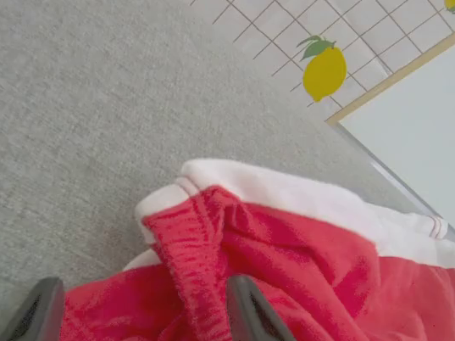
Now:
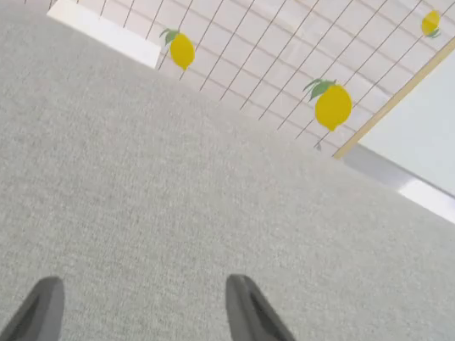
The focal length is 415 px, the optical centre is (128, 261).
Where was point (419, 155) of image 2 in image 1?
[394, 146]
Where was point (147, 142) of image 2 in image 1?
[80, 56]
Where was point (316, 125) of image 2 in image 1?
[301, 91]
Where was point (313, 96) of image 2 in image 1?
[306, 56]
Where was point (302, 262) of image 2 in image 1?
hidden
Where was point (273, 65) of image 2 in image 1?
[268, 8]
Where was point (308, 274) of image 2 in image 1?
hidden
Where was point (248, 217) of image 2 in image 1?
hidden
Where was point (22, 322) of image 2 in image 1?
on the gripper
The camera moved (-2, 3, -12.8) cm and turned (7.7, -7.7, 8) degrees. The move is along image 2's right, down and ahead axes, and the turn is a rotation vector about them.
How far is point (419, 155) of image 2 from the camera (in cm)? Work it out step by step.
Match in image 1: (394, 146)
Lens distortion: too large to triangulate
Depth by eye ≈ 109.5 cm
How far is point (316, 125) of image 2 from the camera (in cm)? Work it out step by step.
Match in image 1: (301, 91)
Lens distortion: small
Corrected for the turn = (301, 91) rotated by (-7.7, 7.7, -8) degrees = (337, 118)
Parallax in x = 337 - 316 = 21 px
Pixels from centre = 337 - 128 = 209 px
Depth = (focal length × move right - pixels from centre × move ahead) / parallax = (415 × (-2) - 209 × (-12.8)) / 21 = (-830 - (-2675.2)) / 21 = 1845.2 / 21 = 87.9 cm
